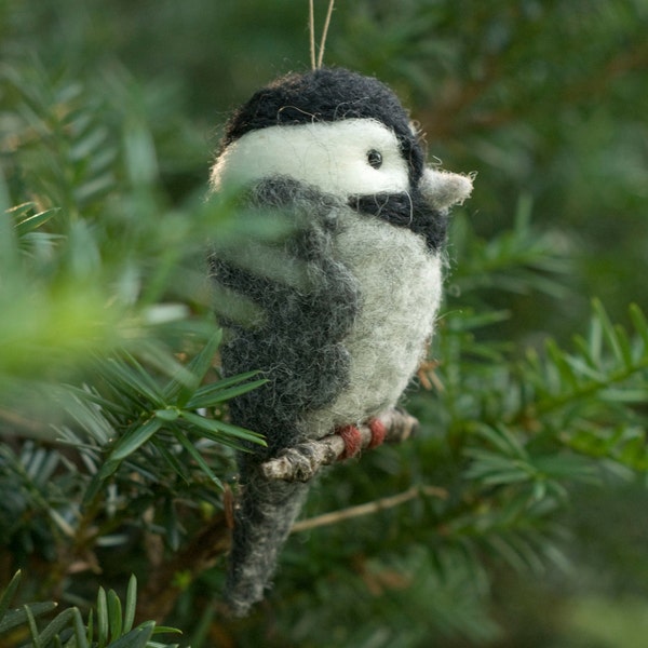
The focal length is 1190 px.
(1) How far is the needle felted bird ornament from me, looking through this camera?
A. 46.9 cm
B. 23.9 cm
Solution: B. 23.9 cm
(2) Teleop here, how wide is the needle felted bird ornament so I can set the jaws?
A. 2.8 cm
B. 4.8 cm
Solution: B. 4.8 cm
(3) Tell me the actual length of the needle felted bird ornament.
A. 11.3 cm
B. 3.1 cm
C. 5.9 cm
D. 1.6 cm
Solution: A. 11.3 cm
